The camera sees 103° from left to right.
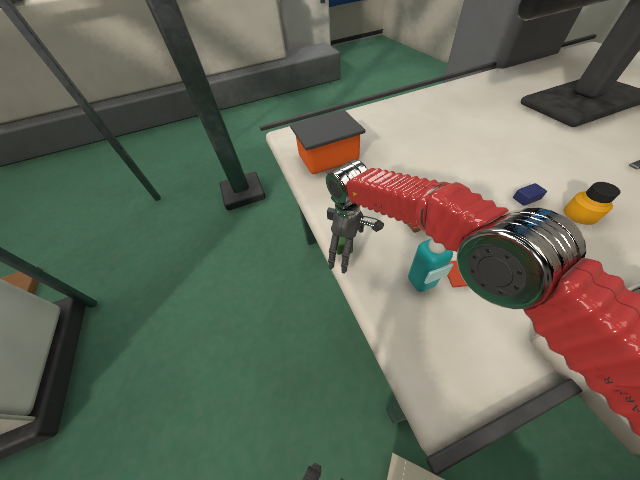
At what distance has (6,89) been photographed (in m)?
2.671

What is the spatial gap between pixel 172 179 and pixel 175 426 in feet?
6.979

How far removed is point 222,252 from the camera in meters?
1.896

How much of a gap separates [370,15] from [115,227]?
530.3cm

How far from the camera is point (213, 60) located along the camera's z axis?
123.31 inches

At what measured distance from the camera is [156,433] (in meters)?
1.234

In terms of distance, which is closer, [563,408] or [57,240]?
[563,408]

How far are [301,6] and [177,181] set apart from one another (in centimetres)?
300.5

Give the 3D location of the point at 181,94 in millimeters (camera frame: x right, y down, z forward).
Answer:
(-1695, -1781, 3114)

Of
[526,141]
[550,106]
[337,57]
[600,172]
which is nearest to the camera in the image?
[600,172]

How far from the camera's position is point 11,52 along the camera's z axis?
8.228 feet

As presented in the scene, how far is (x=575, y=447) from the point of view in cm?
107.3

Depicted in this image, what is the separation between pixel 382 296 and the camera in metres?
0.675

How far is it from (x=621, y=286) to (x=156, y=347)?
1865 mm

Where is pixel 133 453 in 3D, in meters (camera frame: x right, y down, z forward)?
(-0.875, 1.002, 1.193)

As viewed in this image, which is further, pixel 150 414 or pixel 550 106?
pixel 150 414

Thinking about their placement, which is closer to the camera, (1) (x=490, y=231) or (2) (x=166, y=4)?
(1) (x=490, y=231)

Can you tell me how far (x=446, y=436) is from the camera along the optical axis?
487 mm

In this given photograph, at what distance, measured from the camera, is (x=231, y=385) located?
1335mm

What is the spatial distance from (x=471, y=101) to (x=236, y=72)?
3.068 meters

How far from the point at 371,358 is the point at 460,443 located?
3.066 ft

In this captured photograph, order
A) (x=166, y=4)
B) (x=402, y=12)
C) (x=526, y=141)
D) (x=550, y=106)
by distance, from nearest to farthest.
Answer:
(x=526, y=141), (x=550, y=106), (x=166, y=4), (x=402, y=12)

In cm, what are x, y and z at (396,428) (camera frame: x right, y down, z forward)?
(35.0, 86.3, 116.5)
